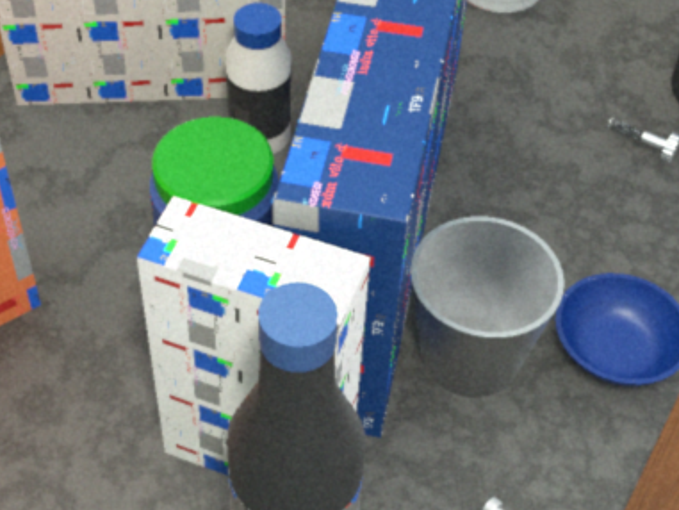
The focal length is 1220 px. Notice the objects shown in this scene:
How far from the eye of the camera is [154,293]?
1.833 feet

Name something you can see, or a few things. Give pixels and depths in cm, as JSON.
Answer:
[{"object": "box", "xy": [387, 86], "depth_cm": 59.5}, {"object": "cup", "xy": [482, 296], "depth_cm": 72.9}, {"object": "bottle", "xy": [259, 74], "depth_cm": 76.4}]

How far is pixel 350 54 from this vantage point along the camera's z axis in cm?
60.9

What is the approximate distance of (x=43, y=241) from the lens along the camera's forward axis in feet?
2.522

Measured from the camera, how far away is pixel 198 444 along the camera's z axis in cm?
65.7

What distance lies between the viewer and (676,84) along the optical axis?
865mm

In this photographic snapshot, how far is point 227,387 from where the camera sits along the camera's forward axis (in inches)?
23.60

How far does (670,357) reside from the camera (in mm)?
718

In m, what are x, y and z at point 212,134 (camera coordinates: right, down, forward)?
(-0.068, -0.064, 0.647)

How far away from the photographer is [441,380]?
2.319 feet

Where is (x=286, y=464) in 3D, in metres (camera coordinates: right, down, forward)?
(-0.022, 0.085, 0.502)
